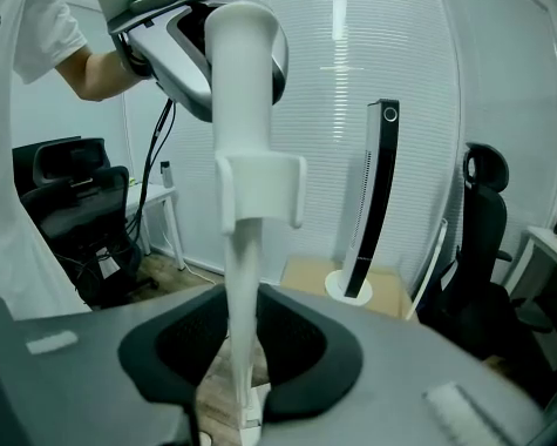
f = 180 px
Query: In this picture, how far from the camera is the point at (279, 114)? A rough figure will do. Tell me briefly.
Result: About 853 mm.
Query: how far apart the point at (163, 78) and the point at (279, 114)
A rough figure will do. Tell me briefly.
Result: About 938 mm apart.
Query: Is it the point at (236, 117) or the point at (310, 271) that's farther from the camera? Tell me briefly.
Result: The point at (310, 271) is deeper.
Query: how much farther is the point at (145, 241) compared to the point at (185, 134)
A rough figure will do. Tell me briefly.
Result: The point at (145, 241) is farther by 533 mm.
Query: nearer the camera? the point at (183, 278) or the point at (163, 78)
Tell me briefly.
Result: That would be the point at (163, 78).
